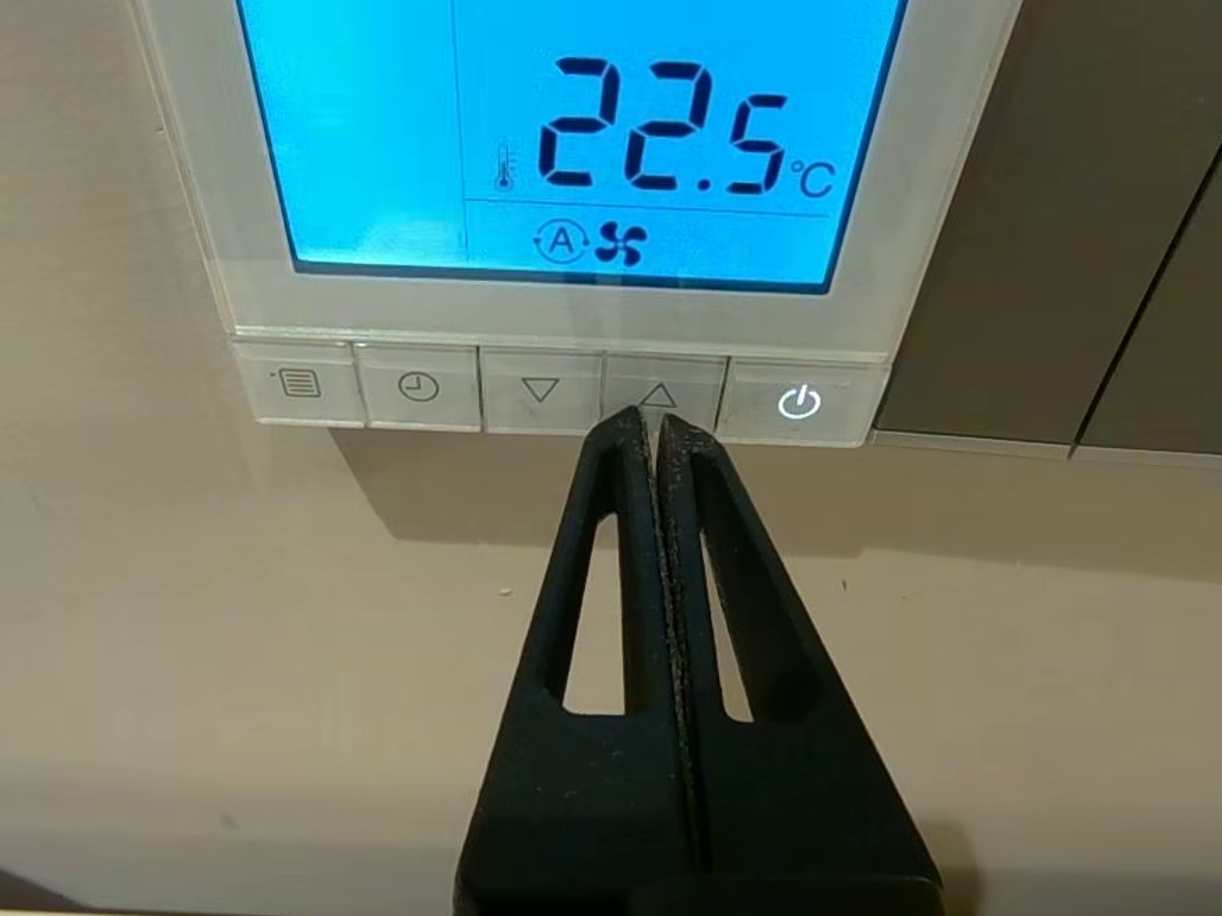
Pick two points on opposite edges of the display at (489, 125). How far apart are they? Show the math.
Actual span ≈ 6.5 cm
Opposite edges: (264, 125), (873, 125)
Apparent span = 873 - 264 = 609 px
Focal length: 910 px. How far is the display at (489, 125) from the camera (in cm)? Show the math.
Depth = focal length · actual span / apparent span = 910 · 6.5 / 609 = 9.7 cm
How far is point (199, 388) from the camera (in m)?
0.147
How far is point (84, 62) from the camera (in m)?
0.110
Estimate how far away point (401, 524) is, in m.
0.170
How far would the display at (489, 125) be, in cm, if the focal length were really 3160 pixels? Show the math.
Depth = focal length · actual span / apparent span = 3160 · 6.5 / 609 = 33.7 cm
